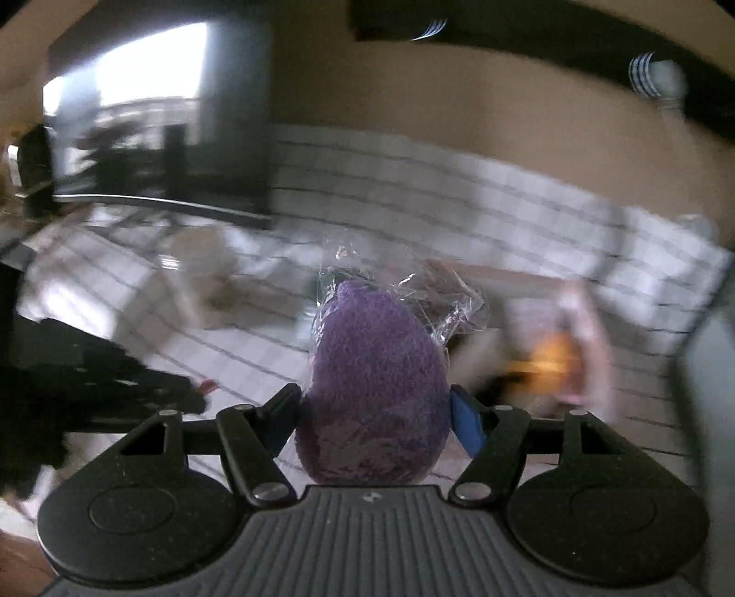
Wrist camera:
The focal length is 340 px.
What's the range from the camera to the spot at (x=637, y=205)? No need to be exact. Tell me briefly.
Roughly 29cm.
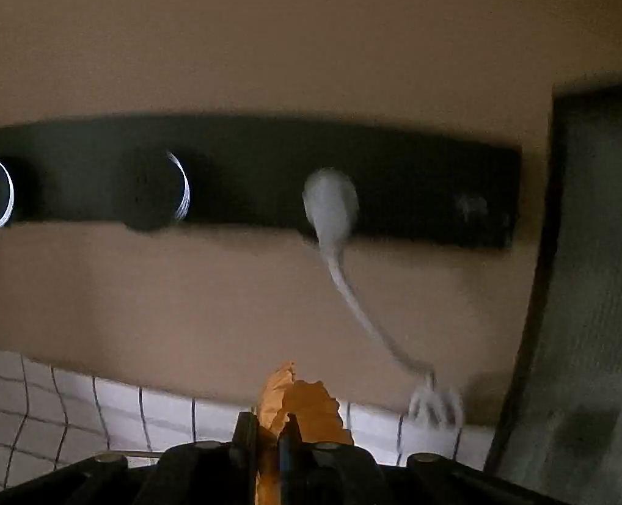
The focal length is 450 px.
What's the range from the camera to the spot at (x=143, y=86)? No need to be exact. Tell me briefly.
Roughly 30cm.
